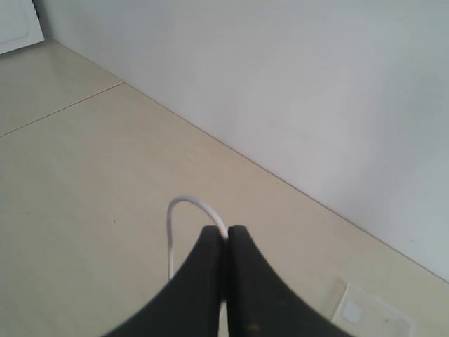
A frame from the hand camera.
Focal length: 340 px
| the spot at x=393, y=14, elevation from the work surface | 15.9 in |
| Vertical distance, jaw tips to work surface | 18.4 in |
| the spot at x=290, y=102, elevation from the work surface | 8.1 in |
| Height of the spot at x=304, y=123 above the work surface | 6.9 in |
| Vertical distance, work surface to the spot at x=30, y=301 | 0.0 in |
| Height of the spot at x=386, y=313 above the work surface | 0.0 in |
